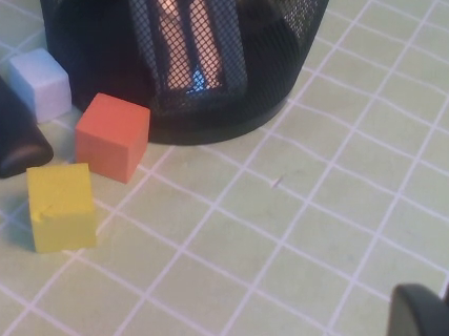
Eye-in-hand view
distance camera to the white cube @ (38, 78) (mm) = 414
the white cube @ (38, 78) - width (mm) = 46
